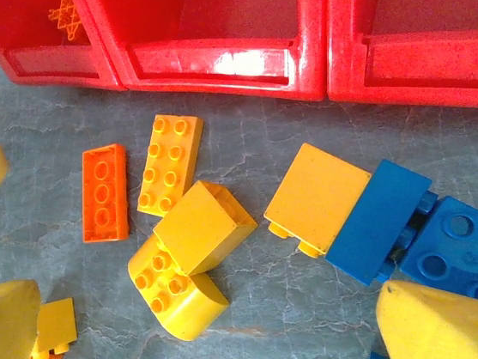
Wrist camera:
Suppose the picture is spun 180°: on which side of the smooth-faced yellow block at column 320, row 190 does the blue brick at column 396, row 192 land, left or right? left
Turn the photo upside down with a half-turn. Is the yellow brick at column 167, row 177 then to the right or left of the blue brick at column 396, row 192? right
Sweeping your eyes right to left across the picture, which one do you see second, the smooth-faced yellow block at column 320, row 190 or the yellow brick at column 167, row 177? the yellow brick
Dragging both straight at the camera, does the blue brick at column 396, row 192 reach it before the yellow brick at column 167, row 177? yes
